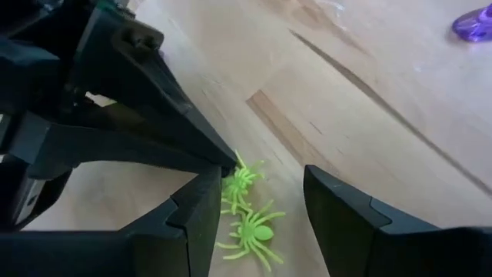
**Question:** What's the fingertip-to-target distance if the target is the lime-green spider at [254, 231] in centimetres? Leave out the unit.
**Answer:** 2.6

**Question:** Where do I need to move, side to side and up and down, to be pointing at the purple trinket in centimetres?
**Answer:** right 8.4; up 6.3

**Question:** How far does the hand have to reach forward to get level with the purple trinket in centimetres? Leave out the unit.
**Answer:** 1.6

